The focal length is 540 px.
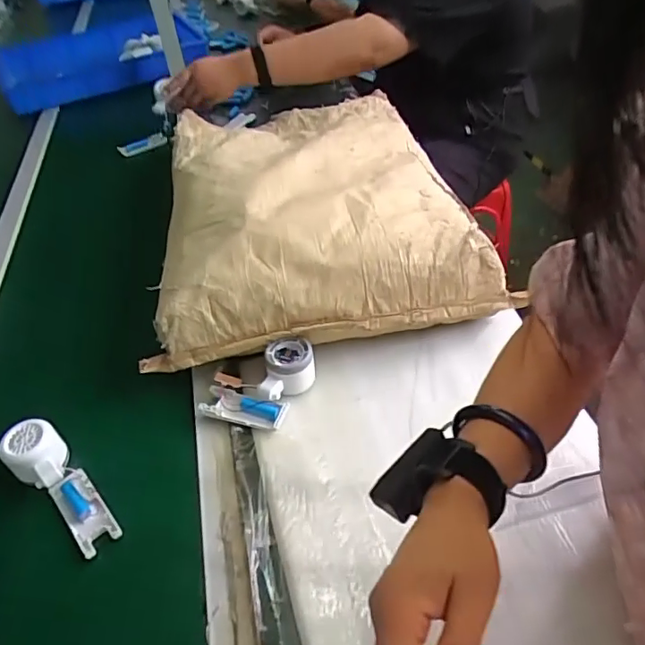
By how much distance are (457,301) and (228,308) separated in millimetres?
287

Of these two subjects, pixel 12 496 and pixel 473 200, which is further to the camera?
pixel 473 200

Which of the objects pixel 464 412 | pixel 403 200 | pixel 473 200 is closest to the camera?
pixel 464 412

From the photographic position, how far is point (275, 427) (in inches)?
24.66

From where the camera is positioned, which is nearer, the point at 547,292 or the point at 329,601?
the point at 547,292

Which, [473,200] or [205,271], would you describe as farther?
[473,200]

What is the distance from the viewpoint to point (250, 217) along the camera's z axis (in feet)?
2.291

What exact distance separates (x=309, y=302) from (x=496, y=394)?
288 millimetres

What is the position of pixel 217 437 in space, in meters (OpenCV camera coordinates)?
(-0.123, 0.136, 0.637)

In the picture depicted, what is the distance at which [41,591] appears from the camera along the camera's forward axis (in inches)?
28.14

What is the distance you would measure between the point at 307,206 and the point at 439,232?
17.7 centimetres

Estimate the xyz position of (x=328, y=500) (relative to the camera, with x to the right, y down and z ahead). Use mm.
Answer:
(7, 186, 565)

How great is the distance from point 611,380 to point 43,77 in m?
1.501

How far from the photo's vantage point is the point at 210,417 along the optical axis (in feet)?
2.130

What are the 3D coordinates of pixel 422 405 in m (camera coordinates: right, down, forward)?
(0.123, 0.102, 0.661)

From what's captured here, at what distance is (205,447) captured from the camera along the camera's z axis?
629 mm

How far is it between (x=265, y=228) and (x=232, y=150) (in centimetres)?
25.8

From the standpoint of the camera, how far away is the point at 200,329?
2.105ft

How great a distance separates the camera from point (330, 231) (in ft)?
2.244

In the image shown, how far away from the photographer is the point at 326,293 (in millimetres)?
651

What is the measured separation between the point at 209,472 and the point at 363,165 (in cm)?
51.8

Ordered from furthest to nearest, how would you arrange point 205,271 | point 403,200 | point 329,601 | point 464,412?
1. point 403,200
2. point 205,271
3. point 329,601
4. point 464,412

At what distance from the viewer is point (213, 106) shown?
3.936ft
